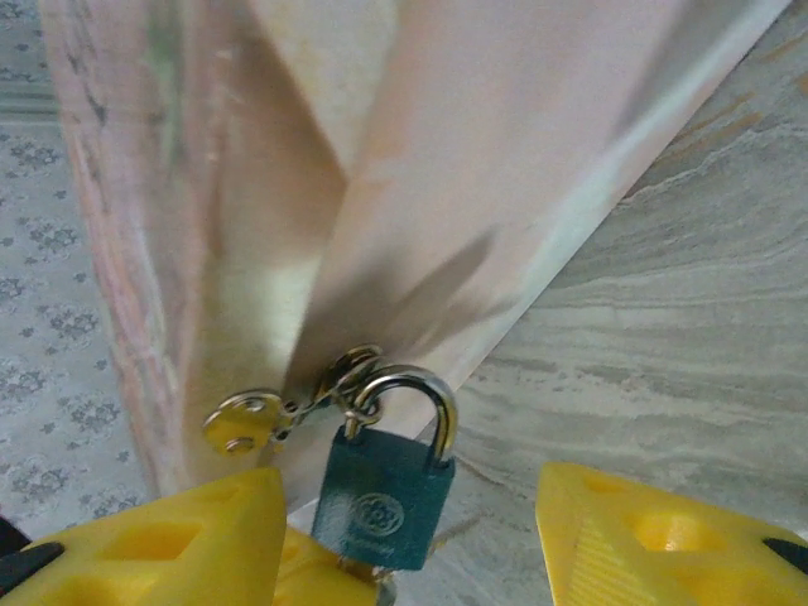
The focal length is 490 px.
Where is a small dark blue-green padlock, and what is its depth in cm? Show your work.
Location: (385, 485)
Opposite edges: (332, 446), (450, 484)
Size in pixels = √((450 − 332)² + (484 − 446)²) = 124 px
Physical size ≈ 2.4 cm
Depth = focal length × physical size / size in pixels = 490 × 2.4 / 124 = 9.5 cm
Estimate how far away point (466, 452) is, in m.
0.162
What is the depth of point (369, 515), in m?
0.097
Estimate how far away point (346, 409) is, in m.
0.094
